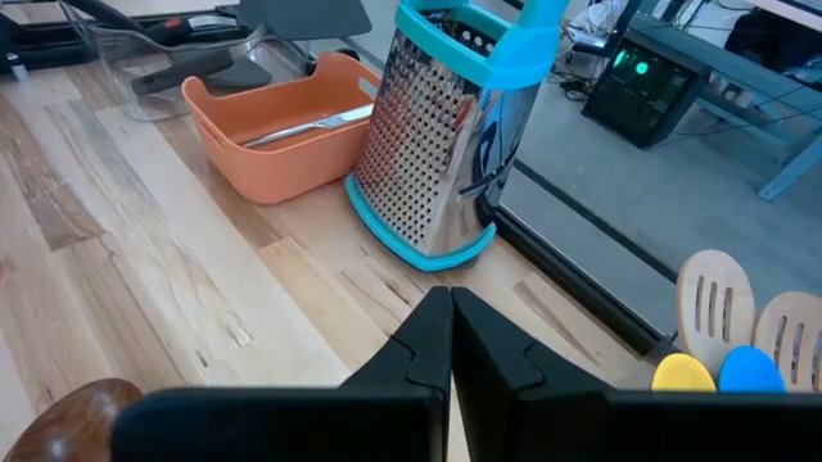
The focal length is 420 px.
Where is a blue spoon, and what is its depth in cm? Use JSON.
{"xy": [749, 372], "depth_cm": 27.3}
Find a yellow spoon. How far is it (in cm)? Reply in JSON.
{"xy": [681, 376], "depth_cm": 26.8}
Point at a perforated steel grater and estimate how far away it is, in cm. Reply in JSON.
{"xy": [469, 63], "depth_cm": 27.9}
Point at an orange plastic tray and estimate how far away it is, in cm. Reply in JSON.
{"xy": [280, 168], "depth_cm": 38.2}
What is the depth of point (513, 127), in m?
0.330
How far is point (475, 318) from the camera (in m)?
0.083
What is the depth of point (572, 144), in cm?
242.5
